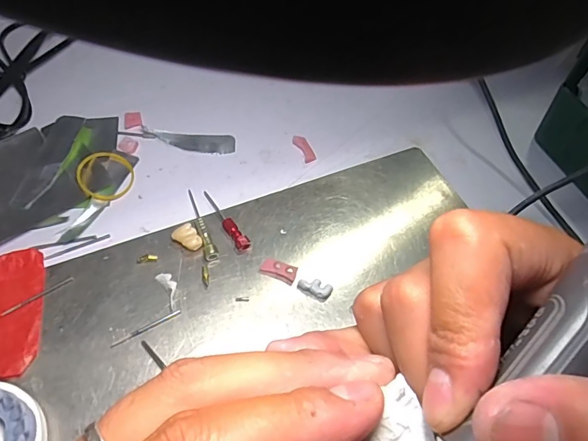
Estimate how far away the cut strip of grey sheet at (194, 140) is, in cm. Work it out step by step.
Opposite edges: (145, 136), (236, 144)
Real span parallel to the image plane ~ 7.7 cm
Apparent span = sqrt((236 - 145)**2 + (144 - 136)**2) = 91 px
Focal length ~ 430 px
Depth = focal length * real span / apparent span = 430 * 7.7 / 91 = 36.4 cm
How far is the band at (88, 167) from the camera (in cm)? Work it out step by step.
Opposite edges: (75, 177), (135, 177)
Real span parallel to the image plane ~ 4.6 cm
Apparent span = 135 - 75 = 60 px
Depth = focal length * real span / apparent span = 430 * 4.6 / 60 = 33.0 cm
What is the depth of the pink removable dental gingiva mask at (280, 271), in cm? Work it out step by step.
Opposite edges: (261, 264), (296, 277)
Real span parallel to the image plane ~ 2.6 cm
Apparent span = sqrt((296 - 261)**2 + (277 - 264)**2) = 37 px
Depth = focal length * real span / apparent span = 430 * 2.6 / 37 = 30.2 cm
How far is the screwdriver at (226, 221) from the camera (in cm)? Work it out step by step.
Opposite edges: (203, 192), (249, 248)
Real span parallel to the image plane ~ 5.4 cm
Apparent span = sqrt((249 - 203)**2 + (248 - 192)**2) = 72 px
Depth = focal length * real span / apparent span = 430 * 5.4 / 72 = 32.2 cm
